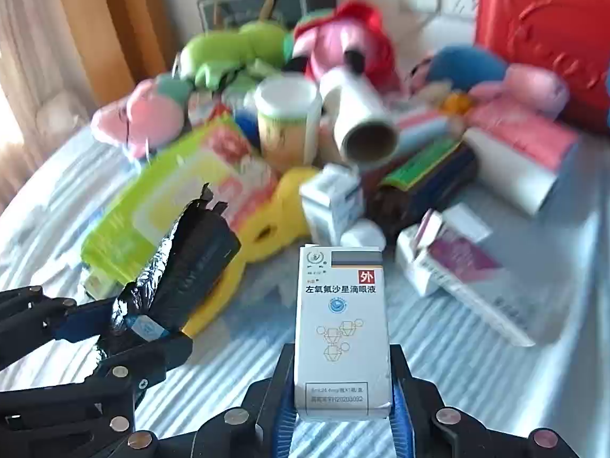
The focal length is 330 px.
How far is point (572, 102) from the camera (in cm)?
33.3
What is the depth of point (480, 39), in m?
0.354
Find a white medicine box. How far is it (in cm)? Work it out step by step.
Location: (341, 325)
Endpoints: (294, 333), (388, 333)
Apparent size = 388 - 294 = 94 px
Actual size ~ 3.1 cm
Distance from the camera = focal length * actual size / apparent size = 330 * 3.1 / 94 = 10.9 cm
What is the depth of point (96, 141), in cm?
46.7
